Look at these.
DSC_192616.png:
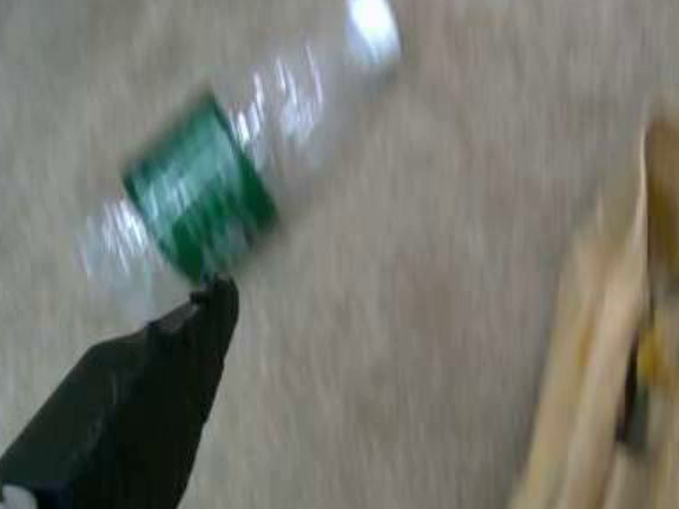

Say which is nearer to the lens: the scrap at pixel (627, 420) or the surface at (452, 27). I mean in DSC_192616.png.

the scrap at pixel (627, 420)

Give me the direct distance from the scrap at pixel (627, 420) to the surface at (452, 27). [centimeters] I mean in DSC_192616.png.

approximately 19.5 centimetres

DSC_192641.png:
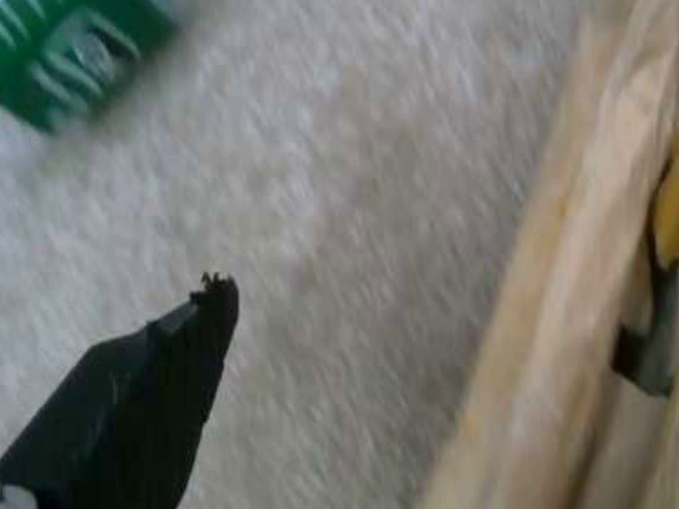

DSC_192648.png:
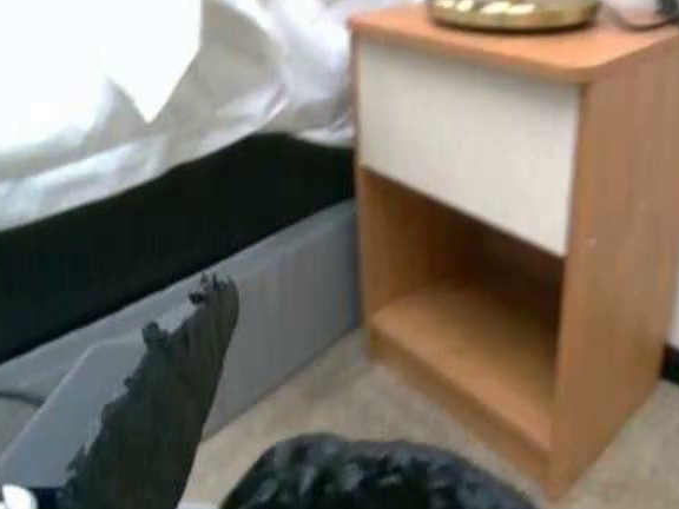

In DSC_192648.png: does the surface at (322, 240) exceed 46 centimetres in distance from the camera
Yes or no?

yes

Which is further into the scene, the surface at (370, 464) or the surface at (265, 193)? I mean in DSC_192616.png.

the surface at (265, 193)

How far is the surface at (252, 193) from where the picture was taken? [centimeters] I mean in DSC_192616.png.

approximately 30.8 centimetres

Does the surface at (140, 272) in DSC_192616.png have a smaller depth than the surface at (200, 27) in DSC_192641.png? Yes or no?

no

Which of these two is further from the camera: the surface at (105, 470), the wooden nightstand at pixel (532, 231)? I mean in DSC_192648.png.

the wooden nightstand at pixel (532, 231)

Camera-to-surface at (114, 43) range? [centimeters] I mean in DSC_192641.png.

approximately 22.1 centimetres

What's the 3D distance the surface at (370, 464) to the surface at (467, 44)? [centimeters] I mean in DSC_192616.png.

approximately 18.2 centimetres

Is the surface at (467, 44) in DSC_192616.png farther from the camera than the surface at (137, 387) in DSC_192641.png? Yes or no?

yes

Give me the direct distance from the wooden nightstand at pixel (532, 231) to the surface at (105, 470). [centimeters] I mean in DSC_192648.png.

approximately 63.2 centimetres

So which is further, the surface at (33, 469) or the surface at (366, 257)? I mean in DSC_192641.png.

the surface at (366, 257)

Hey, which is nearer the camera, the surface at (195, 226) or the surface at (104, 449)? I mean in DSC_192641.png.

the surface at (104, 449)

